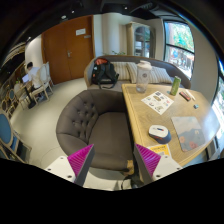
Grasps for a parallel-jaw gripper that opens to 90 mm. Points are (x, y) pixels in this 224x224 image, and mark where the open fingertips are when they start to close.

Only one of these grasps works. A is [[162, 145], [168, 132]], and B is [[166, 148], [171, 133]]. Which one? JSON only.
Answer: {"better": "A", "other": "slips"}

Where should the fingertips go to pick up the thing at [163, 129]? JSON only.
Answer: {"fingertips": [[147, 138], [157, 124]]}

